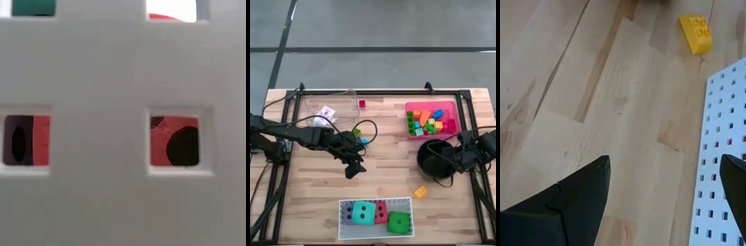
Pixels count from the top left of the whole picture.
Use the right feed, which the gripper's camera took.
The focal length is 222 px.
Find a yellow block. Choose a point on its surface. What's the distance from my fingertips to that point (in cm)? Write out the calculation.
Where the fingertips would meet: pixel (667, 163), depth ≈ 11.0 cm
Yellow block: pixel (695, 34), depth ≈ 32.0 cm
Ahead = object depth - fingertip depth = 32.0 - 11.0 = 21.0 cm
Right of the fingertips ≈ 6.0 cm
Down from the fingertips ≈ -15.1 cm
Straight-line distance = sqrt(ahead^2 + right^2 + down^2) = sqrt(21.0^2 + 6.0^2 + (-15.1)^2) = 26.6 cm
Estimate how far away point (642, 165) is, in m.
0.250
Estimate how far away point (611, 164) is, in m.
0.233
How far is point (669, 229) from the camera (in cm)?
24.9
